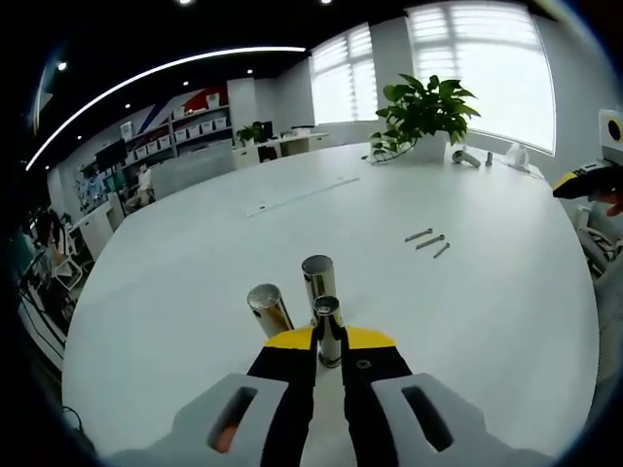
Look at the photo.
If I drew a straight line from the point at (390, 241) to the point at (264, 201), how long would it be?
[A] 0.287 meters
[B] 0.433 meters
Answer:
[A] 0.287 meters
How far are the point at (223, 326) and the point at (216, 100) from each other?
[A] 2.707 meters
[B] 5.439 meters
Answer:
[B] 5.439 meters
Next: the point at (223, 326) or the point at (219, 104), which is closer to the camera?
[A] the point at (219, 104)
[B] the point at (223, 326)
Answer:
[B] the point at (223, 326)
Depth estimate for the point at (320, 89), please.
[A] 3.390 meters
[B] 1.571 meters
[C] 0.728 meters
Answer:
[A] 3.390 meters
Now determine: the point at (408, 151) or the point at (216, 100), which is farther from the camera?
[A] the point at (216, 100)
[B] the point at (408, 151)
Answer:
[A] the point at (216, 100)
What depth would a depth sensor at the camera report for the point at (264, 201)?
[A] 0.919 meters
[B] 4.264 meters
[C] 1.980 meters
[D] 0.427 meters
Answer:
[D] 0.427 meters
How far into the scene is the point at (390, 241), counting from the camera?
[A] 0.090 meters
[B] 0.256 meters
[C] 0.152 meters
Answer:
[B] 0.256 meters
